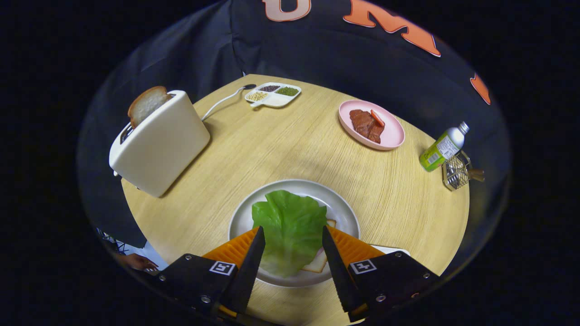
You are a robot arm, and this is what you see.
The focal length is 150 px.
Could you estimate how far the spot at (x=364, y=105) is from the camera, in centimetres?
39.4cm
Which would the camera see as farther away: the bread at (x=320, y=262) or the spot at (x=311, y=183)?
the spot at (x=311, y=183)
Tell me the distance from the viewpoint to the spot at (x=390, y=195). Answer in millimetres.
250mm
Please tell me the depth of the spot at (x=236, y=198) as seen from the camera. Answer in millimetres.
247mm
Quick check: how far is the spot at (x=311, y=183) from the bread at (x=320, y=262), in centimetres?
14.7cm
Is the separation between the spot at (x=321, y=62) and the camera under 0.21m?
no
